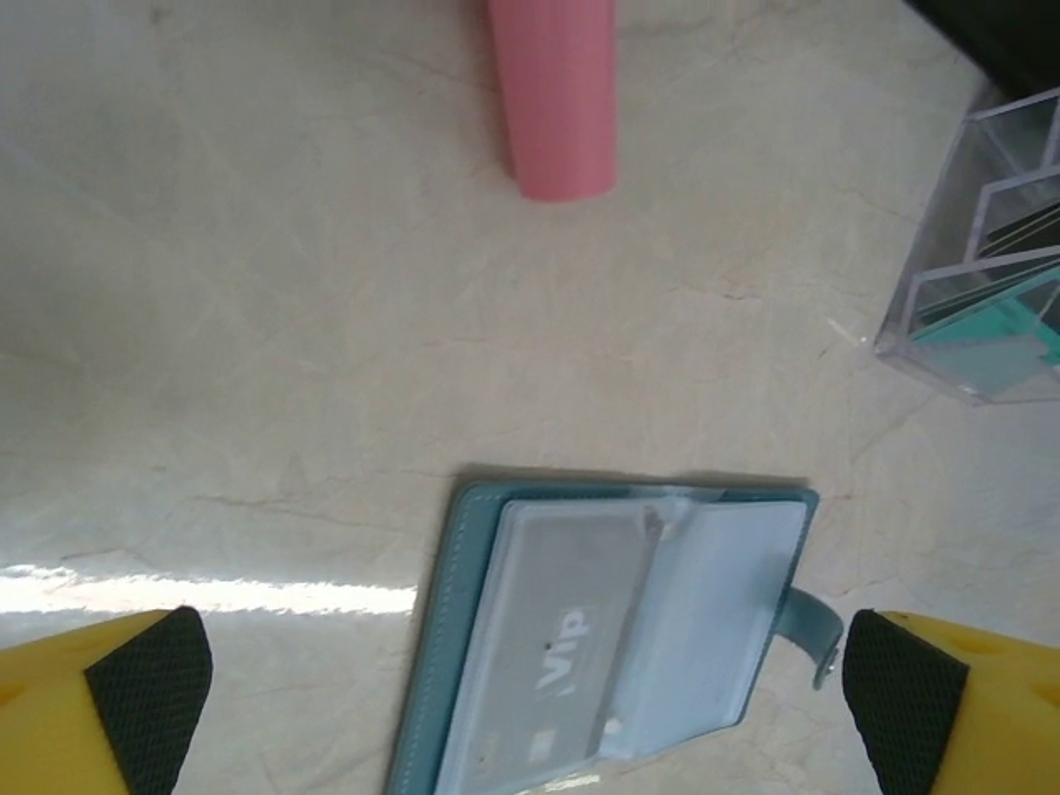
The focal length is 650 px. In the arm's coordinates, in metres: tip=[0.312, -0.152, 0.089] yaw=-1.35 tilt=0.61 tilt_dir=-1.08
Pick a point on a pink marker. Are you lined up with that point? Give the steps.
Pink marker: at (554, 42)
Spot straight below the gripper: (349, 478)
Gap right in the picture ≈ 0.038 m
Gap up in the picture ≈ 0.090 m
Picture right, in the arm's axes = (cos(yaw), sin(yaw)) = (cos(-1.35), sin(-1.35)) = (0.219, -0.976)
Picture up, in the arm's axes = (-sin(yaw), cos(yaw)) = (0.976, 0.219)
Move = gap right × picture right + gap up × picture up = 0.038 × (0.219, -0.976) + 0.090 × (0.976, 0.219) = (0.096, -0.017) m
Goal = tip + move = (0.312, -0.152) + (0.096, -0.017) = (0.408, -0.169) m
Length of the move = √(0.096² + (-0.017)²) = 0.097 m
Lined up (within 0.02 m)? 0.097 ≥ 0.02, so no
